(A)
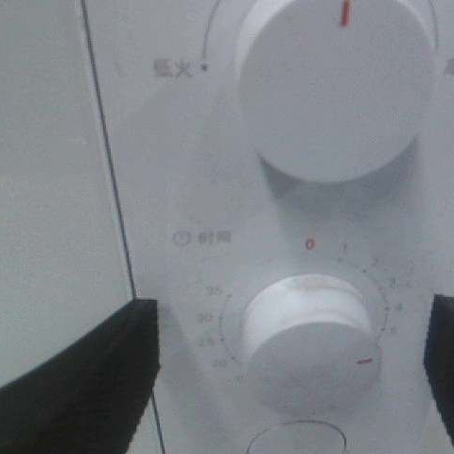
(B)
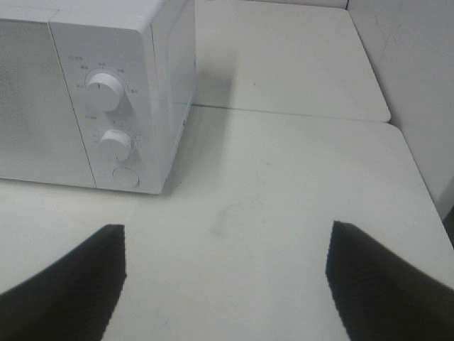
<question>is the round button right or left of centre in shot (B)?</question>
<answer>left</answer>
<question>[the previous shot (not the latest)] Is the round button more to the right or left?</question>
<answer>right</answer>
